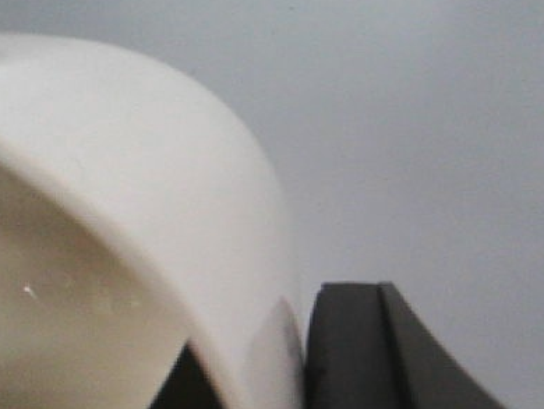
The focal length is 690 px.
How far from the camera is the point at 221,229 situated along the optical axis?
10.5cm

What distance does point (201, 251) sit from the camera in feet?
0.32

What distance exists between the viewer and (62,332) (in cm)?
15.3

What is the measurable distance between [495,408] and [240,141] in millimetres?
941

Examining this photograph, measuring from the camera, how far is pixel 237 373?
8.1 cm

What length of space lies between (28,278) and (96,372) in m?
0.03

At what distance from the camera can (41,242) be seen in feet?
0.49

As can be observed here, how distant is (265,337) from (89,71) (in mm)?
53

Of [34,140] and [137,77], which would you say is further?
[137,77]

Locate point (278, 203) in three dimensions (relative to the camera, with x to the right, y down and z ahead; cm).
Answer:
(0.9, -0.2, 96.2)

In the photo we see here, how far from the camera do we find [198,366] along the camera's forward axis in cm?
8.9

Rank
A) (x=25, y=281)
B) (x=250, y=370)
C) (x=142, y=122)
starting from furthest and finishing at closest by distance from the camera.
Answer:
(x=25, y=281)
(x=142, y=122)
(x=250, y=370)

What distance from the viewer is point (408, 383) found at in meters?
0.09

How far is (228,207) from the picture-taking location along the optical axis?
0.358 feet

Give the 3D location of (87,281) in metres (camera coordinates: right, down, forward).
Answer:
(-0.039, 0.016, 0.151)

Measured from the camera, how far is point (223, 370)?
3.16 inches

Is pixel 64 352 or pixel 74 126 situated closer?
pixel 74 126

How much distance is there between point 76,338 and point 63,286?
0.038ft

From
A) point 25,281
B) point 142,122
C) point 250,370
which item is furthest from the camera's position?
point 25,281

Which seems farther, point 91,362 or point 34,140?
point 91,362

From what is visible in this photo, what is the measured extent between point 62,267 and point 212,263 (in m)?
0.06

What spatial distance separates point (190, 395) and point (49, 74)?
5.2 cm

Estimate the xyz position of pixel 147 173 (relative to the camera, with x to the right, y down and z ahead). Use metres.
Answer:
(-0.017, -0.004, 0.094)
